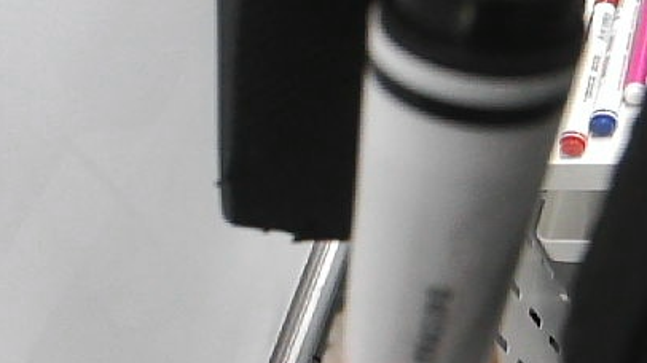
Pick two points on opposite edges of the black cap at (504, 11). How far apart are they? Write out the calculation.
Real size ≈ 1.3 cm
Edge pixels: (384, 11), (580, 11)
Size in the image = 580 - 384 = 196 px
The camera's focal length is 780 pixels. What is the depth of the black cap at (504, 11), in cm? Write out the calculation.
Depth = focal length * real size / size in the image = 780 * 1.3 / 196 = 5.2 cm
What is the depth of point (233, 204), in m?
0.103
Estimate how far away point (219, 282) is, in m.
0.274
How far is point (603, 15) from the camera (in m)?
0.517
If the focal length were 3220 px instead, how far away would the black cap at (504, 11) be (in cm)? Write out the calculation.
Depth = focal length * real size / size in the image = 3220 * 1.3 / 196 = 21.4 cm
